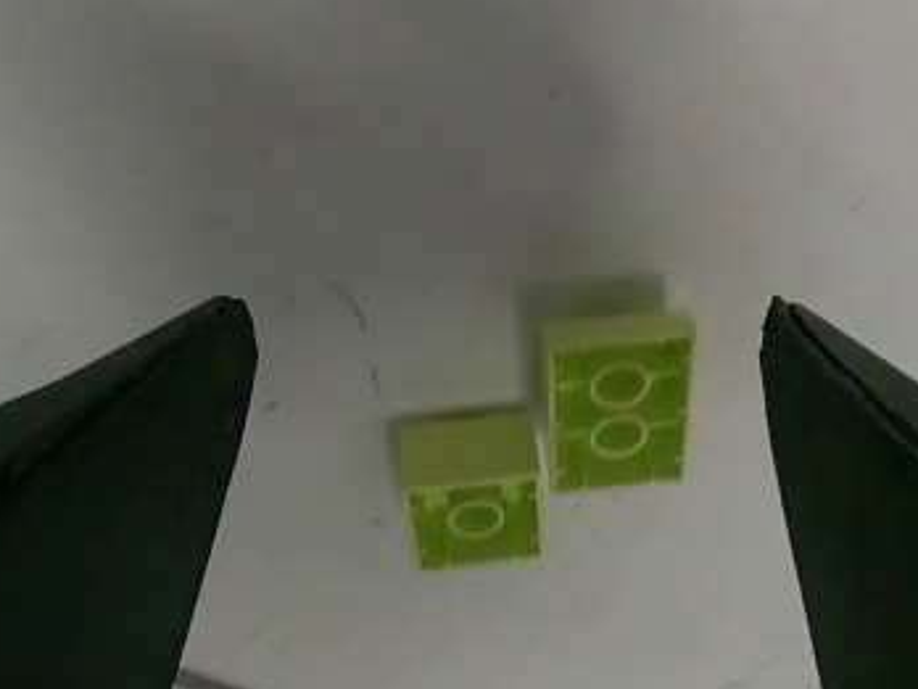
The estimated width of the lime brick located at x=615, y=373 is 1.2 inches.
The depth of the lime brick located at x=615, y=373 is 8.7 inches.
